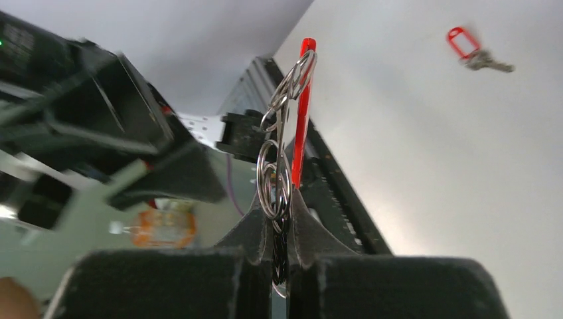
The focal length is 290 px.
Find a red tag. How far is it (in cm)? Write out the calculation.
Pixel: (462, 41)
Opposite edges: (451, 29), (471, 52)
Span in pixels = √((471 − 451)² + (52 − 29)²) = 30 px
Actual span ≈ 4.2 cm
Depth = focal length × actual span / span in pixels = 290 × 4.2 / 30 = 40.6 cm
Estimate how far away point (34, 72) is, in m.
0.23
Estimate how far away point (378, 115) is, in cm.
45.3
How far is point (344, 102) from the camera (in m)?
0.51
